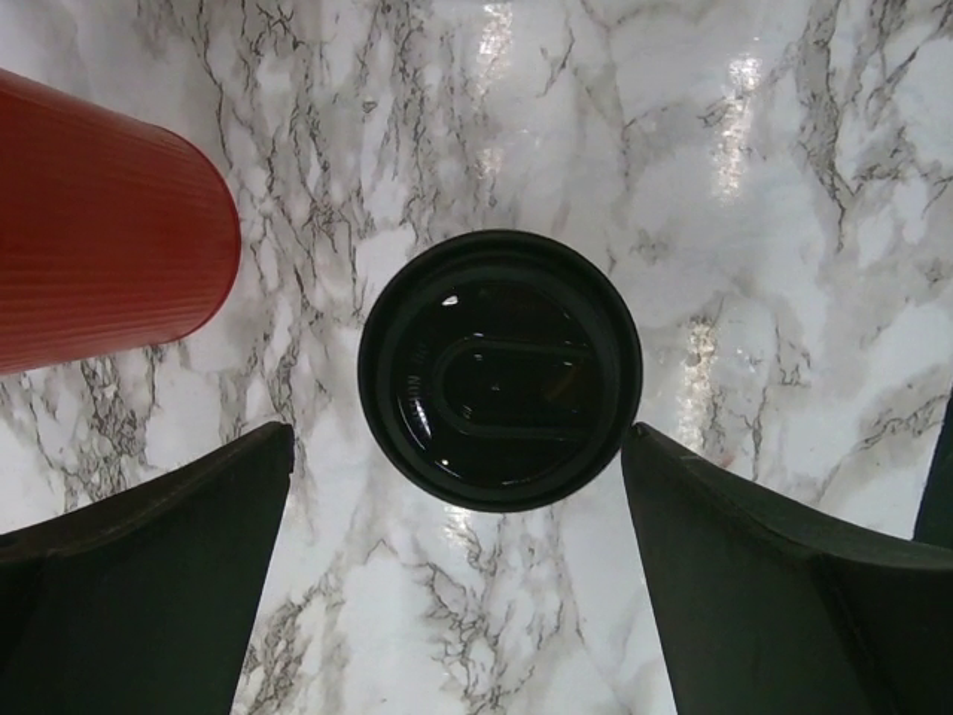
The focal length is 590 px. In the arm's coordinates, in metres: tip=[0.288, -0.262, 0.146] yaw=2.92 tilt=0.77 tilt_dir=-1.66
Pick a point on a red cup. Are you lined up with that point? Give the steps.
Red cup: pixel (121, 237)
Where the gripper would land, going straight down: (468, 419)
Offset right in the image ≈ -0.126 m
Offset up in the image ≈ 0.057 m
Image right, in the arm's axes = (cos(yaw), sin(yaw)) = (cos(2.92), sin(2.92)) = (-0.976, 0.220)
Image up, in the arm's axes = (-sin(yaw), cos(yaw)) = (-0.220, -0.976)
Move = offset right × image right + offset up × image up = -0.126 × (-0.976, 0.220) + 0.057 × (-0.220, -0.976) = (0.110, -0.083) m
Target = tip + move = (0.288, -0.262) + (0.110, -0.083) = (0.398, -0.345) m
Length of the move = √(0.110² + (-0.083)²) = 0.138 m
Lined up (within 0.02 m)? 0.138 ≥ 0.02, so no
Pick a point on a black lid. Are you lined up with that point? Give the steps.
Black lid: pixel (501, 358)
Where the gripper would land, going straight down: (468, 419)
Offset right in the image ≈ 0.009 m
Offset up in the image ≈ 0.018 m
Image right, in the arm's axes = (cos(yaw), sin(yaw)) = (cos(2.92), sin(2.92)) = (-0.976, 0.220)
Image up, in the arm's axes = (-sin(yaw), cos(yaw)) = (-0.220, -0.976)
Move = offset right × image right + offset up × image up = 0.009 × (-0.976, 0.220) + 0.018 × (-0.220, -0.976) = (-0.013, -0.016) m
Target = tip + move = (0.288, -0.262) + (-0.013, -0.016) = (0.275, -0.278) m
Length of the move = √((-0.013)² + (-0.016)²) = 0.021 m
Lined up (within 0.02 m)? 0.021 ≥ 0.02, so no
